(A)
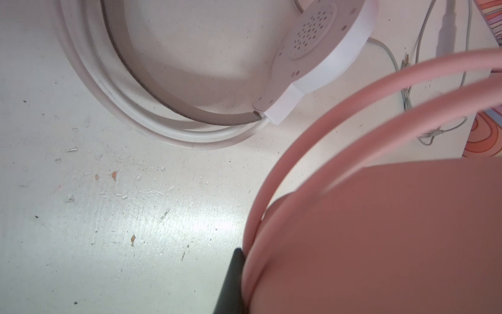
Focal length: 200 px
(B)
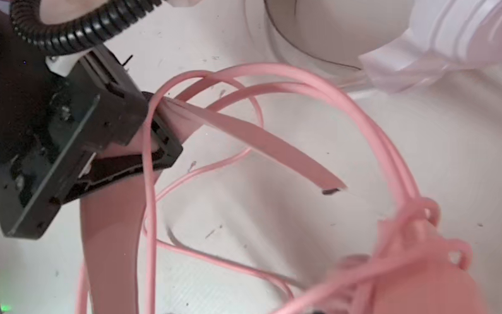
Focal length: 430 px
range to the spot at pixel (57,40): 14 cm
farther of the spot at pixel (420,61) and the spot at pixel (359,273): the spot at pixel (420,61)
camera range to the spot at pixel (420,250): 14 cm
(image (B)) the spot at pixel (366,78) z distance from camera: 31 cm
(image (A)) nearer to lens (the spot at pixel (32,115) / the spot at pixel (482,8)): the spot at pixel (32,115)
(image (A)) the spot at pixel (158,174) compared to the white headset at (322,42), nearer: the white headset at (322,42)
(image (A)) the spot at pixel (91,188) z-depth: 17 cm
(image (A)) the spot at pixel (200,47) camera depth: 18 cm
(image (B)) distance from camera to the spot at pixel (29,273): 43 cm
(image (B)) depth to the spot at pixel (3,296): 43 cm
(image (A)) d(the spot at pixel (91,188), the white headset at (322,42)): 22 cm
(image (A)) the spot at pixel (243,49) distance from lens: 20 cm
